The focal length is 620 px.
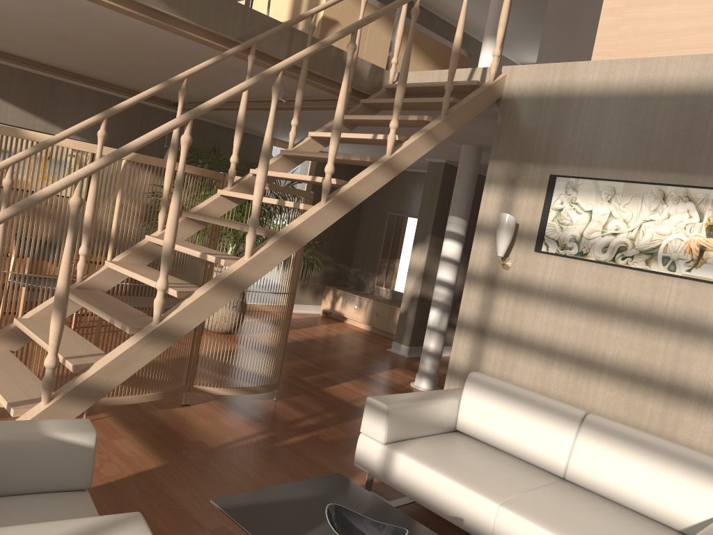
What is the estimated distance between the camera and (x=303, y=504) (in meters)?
2.55

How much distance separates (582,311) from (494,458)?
1.05m

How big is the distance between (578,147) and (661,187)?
22.5 inches

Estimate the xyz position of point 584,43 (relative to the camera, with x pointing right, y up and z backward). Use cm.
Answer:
(283, 278, -767)

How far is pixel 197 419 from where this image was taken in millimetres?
4106

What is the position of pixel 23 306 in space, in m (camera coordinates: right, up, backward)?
(-1.86, -0.22, -3.44)

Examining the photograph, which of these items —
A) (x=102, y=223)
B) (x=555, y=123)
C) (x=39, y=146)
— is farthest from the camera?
(x=102, y=223)

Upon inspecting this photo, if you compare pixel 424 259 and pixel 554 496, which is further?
pixel 424 259

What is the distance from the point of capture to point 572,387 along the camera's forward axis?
3657mm

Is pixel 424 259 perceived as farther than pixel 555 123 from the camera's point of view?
Yes

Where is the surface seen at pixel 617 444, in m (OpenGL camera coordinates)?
(1.27, -0.86, -3.00)

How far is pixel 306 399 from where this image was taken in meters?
5.00

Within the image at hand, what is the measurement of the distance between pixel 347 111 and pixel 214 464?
2.60 meters

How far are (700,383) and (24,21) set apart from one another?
16.5 ft

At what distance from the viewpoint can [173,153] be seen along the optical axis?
11.9ft

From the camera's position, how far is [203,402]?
14.7ft

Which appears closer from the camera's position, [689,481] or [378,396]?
[689,481]

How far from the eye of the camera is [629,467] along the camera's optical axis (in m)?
2.93

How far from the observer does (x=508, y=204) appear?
13.3ft

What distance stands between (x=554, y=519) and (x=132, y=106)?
6.25 meters

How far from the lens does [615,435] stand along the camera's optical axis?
3024 mm

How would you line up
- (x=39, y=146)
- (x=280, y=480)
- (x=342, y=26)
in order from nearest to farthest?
1. (x=39, y=146)
2. (x=280, y=480)
3. (x=342, y=26)

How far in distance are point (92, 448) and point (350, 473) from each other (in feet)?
6.11
